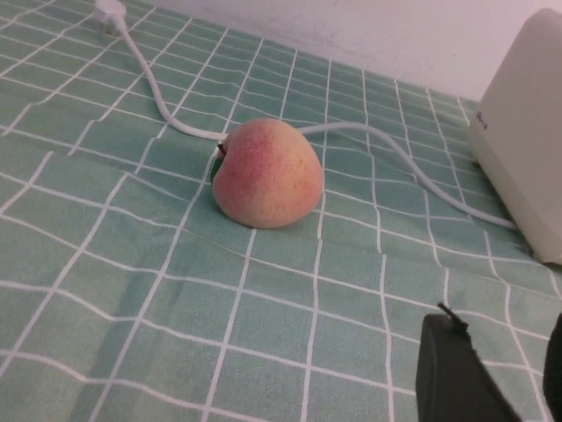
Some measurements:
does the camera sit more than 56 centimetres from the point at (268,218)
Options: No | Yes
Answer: No
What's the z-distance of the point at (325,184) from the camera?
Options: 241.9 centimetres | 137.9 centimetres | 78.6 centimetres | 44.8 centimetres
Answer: 44.8 centimetres
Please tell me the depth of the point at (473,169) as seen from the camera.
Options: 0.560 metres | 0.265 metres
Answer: 0.560 metres
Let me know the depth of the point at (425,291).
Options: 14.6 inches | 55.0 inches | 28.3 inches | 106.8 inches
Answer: 14.6 inches
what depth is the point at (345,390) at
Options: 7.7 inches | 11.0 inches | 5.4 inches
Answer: 11.0 inches
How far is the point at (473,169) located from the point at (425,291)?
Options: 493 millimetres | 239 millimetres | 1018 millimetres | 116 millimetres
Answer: 239 millimetres
